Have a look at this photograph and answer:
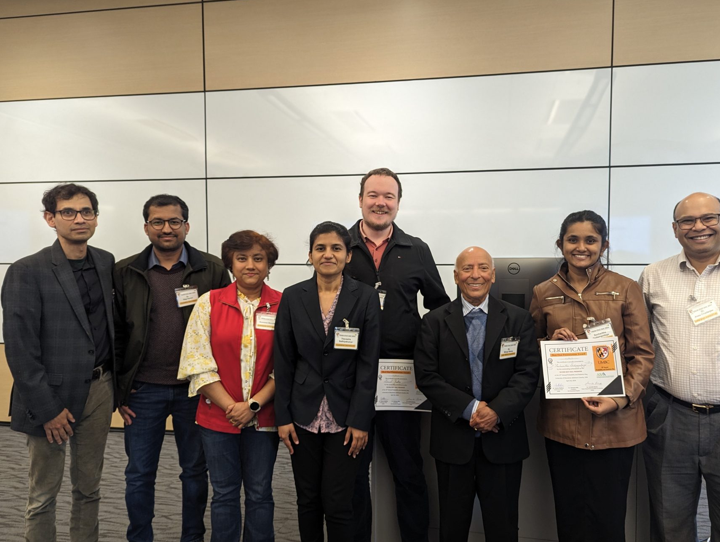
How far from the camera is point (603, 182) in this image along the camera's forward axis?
3.81 m

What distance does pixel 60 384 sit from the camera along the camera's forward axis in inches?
85.9

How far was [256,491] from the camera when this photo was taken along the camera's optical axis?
2099 mm

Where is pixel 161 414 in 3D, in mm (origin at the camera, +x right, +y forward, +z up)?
(-929, 2408, -673)

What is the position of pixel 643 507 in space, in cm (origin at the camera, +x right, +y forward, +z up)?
(127, 219, -106)

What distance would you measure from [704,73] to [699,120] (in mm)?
326

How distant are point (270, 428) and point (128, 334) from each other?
33.0 inches

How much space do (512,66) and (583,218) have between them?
7.82 ft

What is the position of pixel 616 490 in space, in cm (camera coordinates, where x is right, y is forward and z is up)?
(101, 193, -86)

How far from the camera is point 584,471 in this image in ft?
6.43

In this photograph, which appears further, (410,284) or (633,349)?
(410,284)

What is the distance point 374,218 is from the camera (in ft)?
8.01

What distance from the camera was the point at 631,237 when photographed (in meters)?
3.77

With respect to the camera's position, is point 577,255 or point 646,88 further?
point 646,88

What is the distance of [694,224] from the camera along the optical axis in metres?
1.97

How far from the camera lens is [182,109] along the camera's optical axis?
14.9 feet

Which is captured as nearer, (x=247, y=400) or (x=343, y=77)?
(x=247, y=400)

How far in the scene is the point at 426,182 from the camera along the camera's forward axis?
4.12 meters

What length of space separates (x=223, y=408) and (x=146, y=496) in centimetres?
79

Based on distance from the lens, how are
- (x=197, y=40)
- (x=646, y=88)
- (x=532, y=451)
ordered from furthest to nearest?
(x=197, y=40)
(x=646, y=88)
(x=532, y=451)

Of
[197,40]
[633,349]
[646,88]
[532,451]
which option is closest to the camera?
[633,349]

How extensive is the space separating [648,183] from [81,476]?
4.01m

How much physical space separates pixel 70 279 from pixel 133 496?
105cm
